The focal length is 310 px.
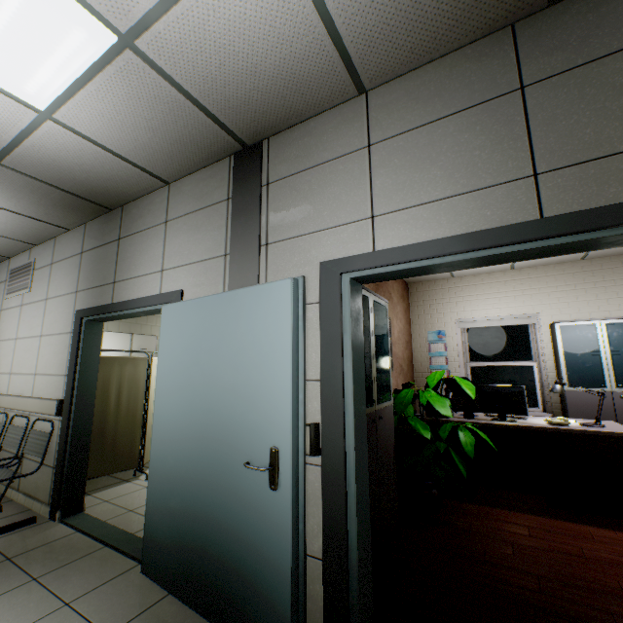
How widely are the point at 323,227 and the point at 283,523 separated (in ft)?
5.74

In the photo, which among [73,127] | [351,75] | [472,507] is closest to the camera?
[351,75]

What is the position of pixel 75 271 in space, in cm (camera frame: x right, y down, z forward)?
(-290, -50, 382)

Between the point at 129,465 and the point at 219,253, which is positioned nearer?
the point at 219,253

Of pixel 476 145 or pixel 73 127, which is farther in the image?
pixel 73 127

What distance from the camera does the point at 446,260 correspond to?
164 cm

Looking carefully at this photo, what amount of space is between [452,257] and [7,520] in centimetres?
481

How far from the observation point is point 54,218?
146 inches

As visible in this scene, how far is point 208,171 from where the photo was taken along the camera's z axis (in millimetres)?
2781

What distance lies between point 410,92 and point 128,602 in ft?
12.2

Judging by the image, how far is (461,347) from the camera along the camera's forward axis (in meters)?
6.04

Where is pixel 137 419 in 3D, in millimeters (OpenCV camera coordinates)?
(-2480, 1535, 4445)

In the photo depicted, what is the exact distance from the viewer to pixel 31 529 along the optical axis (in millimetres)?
3016

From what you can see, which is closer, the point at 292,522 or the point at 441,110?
the point at 292,522

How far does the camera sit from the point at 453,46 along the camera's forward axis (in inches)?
68.9

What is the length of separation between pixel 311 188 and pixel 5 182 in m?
3.08

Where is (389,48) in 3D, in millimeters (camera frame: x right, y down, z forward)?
(442, -1485, 1757)

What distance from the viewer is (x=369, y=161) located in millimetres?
1970

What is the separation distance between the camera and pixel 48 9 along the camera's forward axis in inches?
61.2

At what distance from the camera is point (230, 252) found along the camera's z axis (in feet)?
8.05

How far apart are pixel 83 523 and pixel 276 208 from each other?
355cm

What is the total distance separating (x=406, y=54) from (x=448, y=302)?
5.18 meters

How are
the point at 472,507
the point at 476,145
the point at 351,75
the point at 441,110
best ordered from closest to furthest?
the point at 476,145, the point at 441,110, the point at 351,75, the point at 472,507
